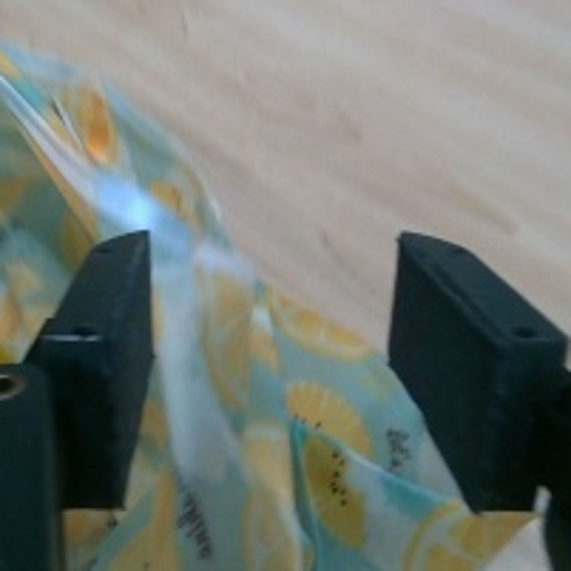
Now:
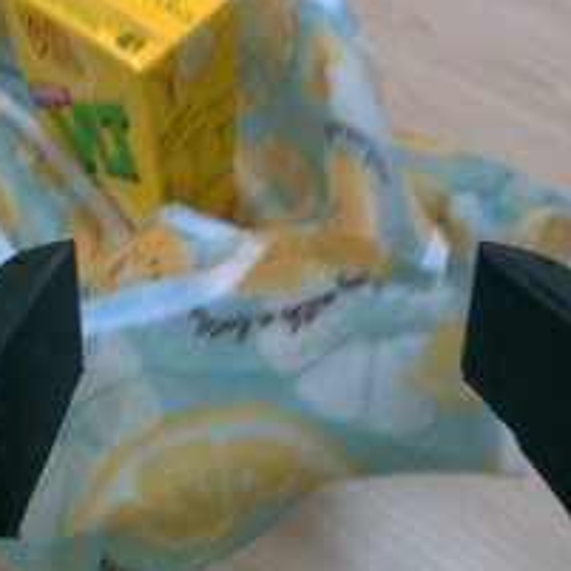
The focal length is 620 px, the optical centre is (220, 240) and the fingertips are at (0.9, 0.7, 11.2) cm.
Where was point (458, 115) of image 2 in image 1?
[386, 270]
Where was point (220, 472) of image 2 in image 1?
out of view
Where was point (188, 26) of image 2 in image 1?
out of view
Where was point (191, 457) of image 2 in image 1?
out of view
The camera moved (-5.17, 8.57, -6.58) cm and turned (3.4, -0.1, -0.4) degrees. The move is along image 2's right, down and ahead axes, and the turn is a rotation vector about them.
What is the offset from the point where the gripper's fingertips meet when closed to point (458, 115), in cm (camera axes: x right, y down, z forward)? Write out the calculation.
Same point in image 1: (386, 270)
Lens distortion: small
Without the rotation = (386, 270) rotated by (-3.4, 0.1, 0.4) degrees = (388, 308)
Disparity in y = 308 - 115 = 193 px
Pixels from centre = 308 - 240 = 68 px
Depth = (focal length · move down - pixels from centre · move ahead) / disparity = (620 · 8.57 - 68 · (-6.58)) / 193 = (5313.4 - (-447.44)) / 193 = 5760.84 / 193 = 29.8 cm
Right of the camera = (x - centre x) · depth / focal length = (458 - 220) · 29.8 / 620 = 11.4 cm
Down from the camera = (y - centre y) · depth / focal length = (115 - 240) · 29.8 / 620 = -6.0 cm
From the fingertips = (right, down, depth) - fingertips = (11.4, -6.0, 29.8) - (0.9, 0.7, 11.2) = (10.5, -6.7, 18.6) cm
Between the fingers? no
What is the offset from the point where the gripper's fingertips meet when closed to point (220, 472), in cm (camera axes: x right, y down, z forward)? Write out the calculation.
Same point in image 1: out of view, so can't triangulate
Depth ≈ 14.1 cm
Right of the camera = (x - centre x) · depth / focal length = (220 - 220) · 14.1 / 620 = 0.0 cm
Down from the camera = (y - centre y) · depth / focal length = (472 - 240) · 14.1 / 620 = 5.3 cm
From the fingertips = (right, down, depth) - fingertips = (0.0, 5.3, 14.1) - (0.9, 0.7, 11.2) = (-0.9, 4.6, 2.9) cm
Between the fingers? no
